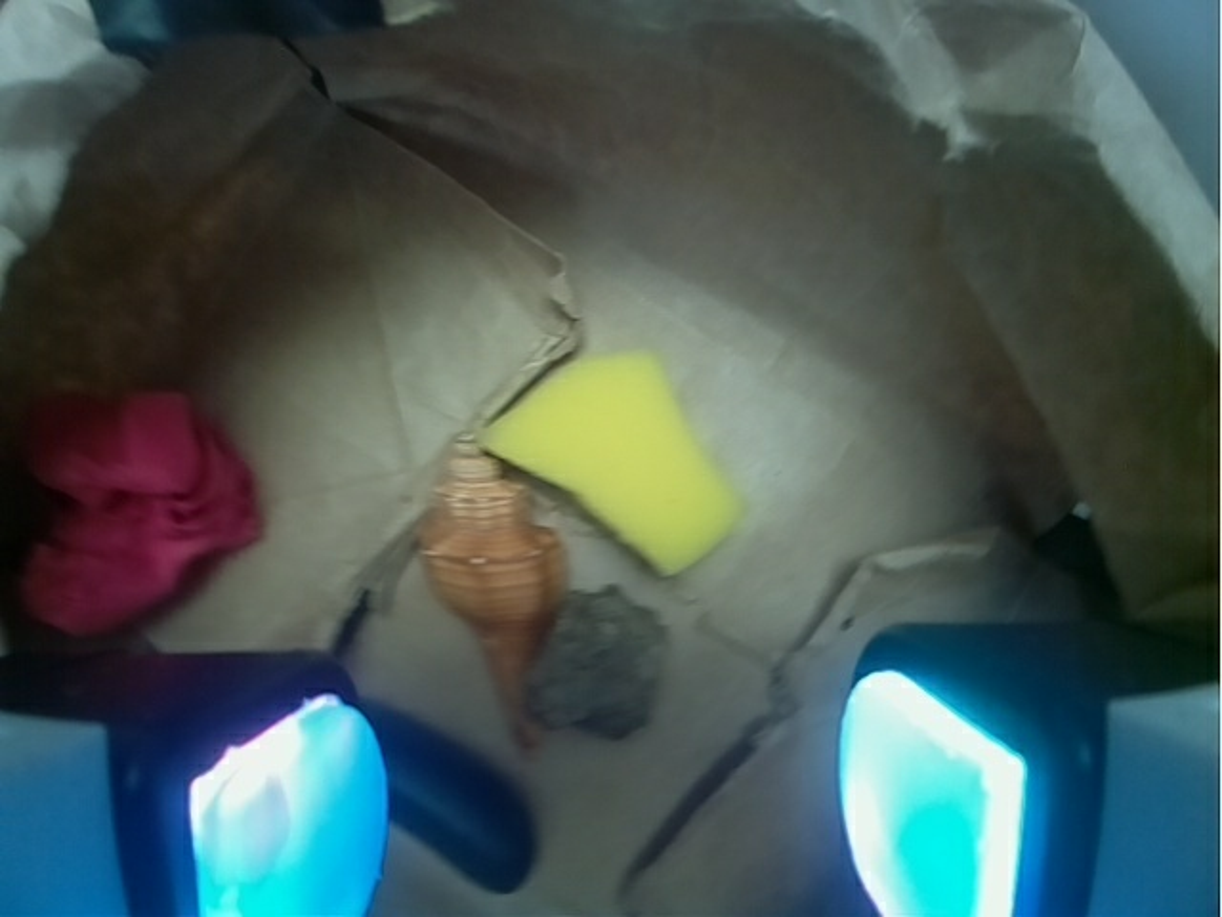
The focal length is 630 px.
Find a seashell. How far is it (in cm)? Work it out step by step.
Location: (499, 572)
Edges: (456, 614), (564, 554)
Size in pixels = sqrt((564 - 456)^2 + (614 - 554)^2) = 124 px
Physical size: about 3.0 cm
Depth = focal length * physical size / size in pixels = 630 * 3.0 / 124 = 15.2 cm
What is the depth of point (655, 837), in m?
0.171
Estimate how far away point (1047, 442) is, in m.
0.161
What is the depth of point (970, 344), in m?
0.155
